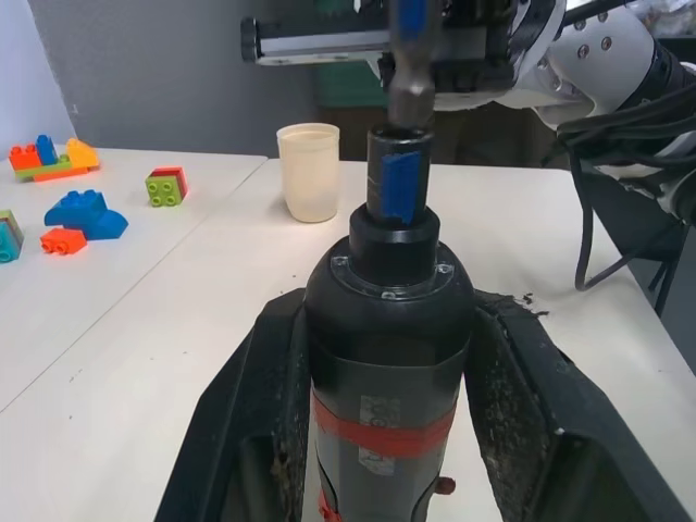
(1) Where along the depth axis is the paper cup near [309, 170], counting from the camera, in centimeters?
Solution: It's about 41.4cm away.
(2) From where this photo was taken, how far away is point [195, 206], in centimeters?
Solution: The depth is 49.5cm.
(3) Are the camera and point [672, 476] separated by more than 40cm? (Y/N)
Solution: N
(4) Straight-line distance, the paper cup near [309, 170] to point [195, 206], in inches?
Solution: Close to 6.4in.
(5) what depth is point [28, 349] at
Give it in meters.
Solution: Roughly 0.296m.
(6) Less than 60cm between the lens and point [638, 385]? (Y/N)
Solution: Y
